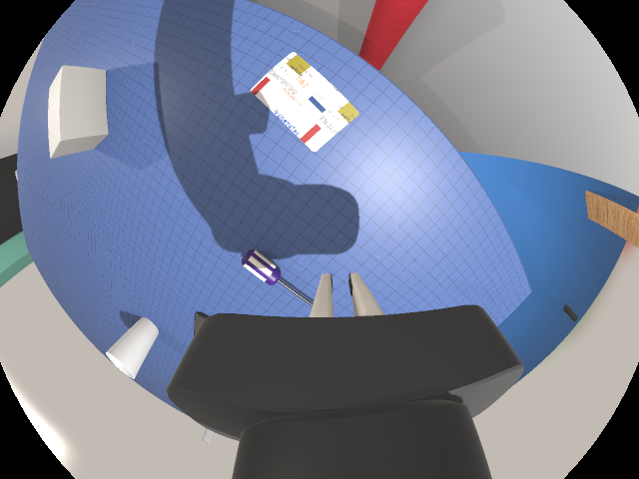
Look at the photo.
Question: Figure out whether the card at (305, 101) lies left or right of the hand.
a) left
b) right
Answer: a) left

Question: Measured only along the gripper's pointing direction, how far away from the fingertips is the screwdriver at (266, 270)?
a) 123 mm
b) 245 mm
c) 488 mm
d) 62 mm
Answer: d) 62 mm

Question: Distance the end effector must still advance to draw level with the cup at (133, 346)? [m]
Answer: 0.019 m

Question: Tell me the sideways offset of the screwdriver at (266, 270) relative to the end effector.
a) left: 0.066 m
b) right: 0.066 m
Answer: a) left: 0.066 m

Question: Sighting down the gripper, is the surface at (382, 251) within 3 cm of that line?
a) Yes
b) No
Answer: b) No

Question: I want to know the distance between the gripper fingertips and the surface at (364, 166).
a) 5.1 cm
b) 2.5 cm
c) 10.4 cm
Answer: c) 10.4 cm

